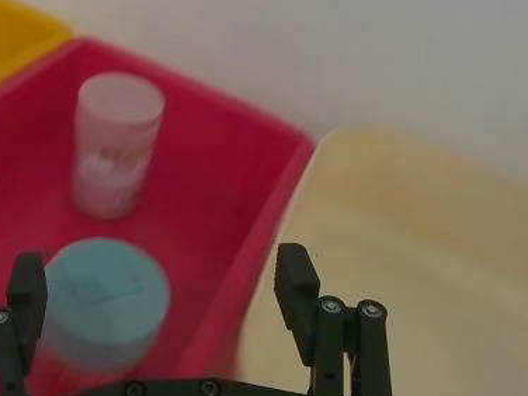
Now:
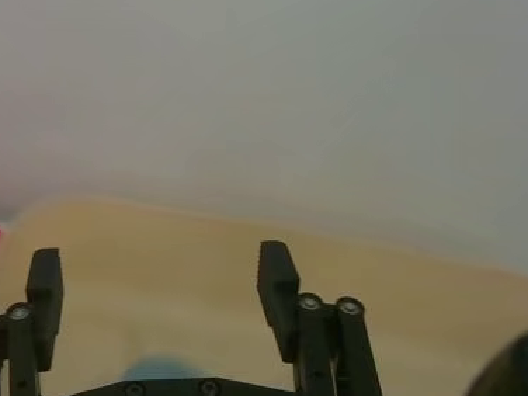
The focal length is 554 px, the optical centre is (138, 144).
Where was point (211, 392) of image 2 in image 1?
on the gripper
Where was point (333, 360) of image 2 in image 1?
on the gripper
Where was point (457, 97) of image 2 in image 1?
out of view
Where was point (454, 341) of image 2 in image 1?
out of view
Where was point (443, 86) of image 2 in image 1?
out of view
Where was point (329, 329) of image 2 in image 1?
on the gripper
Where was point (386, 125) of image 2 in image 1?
out of view
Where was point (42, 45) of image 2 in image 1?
out of view
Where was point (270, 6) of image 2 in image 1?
out of view
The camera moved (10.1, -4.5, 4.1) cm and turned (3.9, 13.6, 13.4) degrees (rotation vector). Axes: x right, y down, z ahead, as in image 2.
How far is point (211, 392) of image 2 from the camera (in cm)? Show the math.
In image 1: it moves with the camera, so can't triangulate
Estimated depth: about 11.1 cm
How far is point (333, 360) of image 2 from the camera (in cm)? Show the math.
In image 1: it moves with the camera, so can't triangulate
Estimated depth: about 13.9 cm
